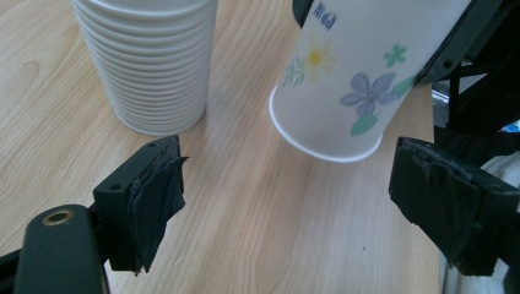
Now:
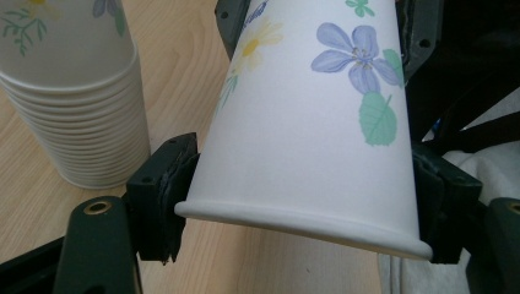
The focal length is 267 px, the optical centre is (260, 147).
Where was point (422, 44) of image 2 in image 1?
moved
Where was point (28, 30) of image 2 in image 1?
out of view
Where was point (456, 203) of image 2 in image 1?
on the gripper
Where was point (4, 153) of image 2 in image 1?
[63, 87]
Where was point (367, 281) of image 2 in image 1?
[426, 268]
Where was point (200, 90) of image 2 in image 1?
[259, 40]
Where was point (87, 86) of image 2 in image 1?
[164, 13]
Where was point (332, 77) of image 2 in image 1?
moved
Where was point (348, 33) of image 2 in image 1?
moved
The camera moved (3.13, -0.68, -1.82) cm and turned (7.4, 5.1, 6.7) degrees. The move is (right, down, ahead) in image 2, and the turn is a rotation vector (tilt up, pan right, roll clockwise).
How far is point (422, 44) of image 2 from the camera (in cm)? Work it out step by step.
Match in image 1: it moved, so can't triangulate
Depth: about 12.0 cm
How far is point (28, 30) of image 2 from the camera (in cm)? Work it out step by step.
Match in image 1: out of view, so can't triangulate
Depth: about 11.3 cm
